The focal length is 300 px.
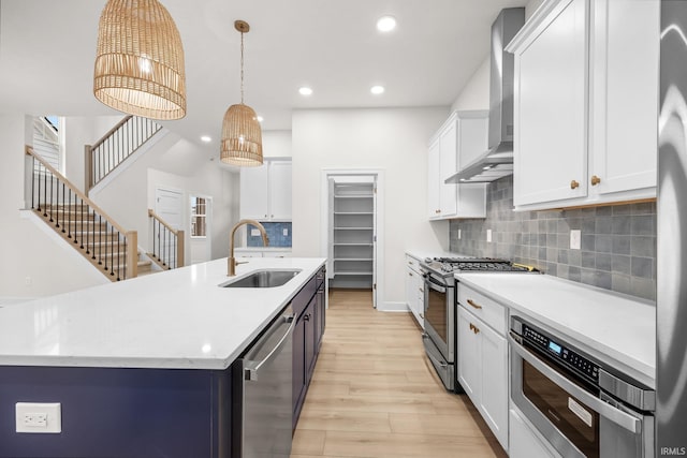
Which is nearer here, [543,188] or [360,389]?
[543,188]

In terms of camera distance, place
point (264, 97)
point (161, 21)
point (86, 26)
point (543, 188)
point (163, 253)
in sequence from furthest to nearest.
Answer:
point (163, 253)
point (264, 97)
point (86, 26)
point (543, 188)
point (161, 21)

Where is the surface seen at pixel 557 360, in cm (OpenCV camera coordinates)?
(76, 47, 108)

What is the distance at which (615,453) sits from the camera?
847mm

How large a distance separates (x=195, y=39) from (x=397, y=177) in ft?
9.62

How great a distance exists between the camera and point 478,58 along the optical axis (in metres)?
3.22

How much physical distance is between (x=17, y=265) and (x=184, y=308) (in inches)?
232

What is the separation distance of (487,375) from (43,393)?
188 centimetres

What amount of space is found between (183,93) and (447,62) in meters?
2.88

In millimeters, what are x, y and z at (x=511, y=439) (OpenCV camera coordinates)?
(795, 996, 1438)

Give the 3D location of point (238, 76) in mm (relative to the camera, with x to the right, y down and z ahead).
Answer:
(-1265, -1842, 3674)

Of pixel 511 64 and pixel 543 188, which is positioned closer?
pixel 543 188

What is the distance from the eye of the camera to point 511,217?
2658mm

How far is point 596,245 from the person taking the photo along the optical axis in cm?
166

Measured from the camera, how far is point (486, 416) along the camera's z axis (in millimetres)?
1720

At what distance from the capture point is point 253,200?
5.86 metres

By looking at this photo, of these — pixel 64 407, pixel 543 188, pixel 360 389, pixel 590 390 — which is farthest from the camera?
pixel 360 389

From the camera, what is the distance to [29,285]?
4914 millimetres

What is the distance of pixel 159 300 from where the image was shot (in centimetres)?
133

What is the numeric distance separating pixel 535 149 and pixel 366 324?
9.46 feet

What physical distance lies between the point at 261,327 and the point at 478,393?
152 cm

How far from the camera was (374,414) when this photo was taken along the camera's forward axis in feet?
6.68

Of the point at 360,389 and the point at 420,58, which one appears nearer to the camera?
the point at 360,389
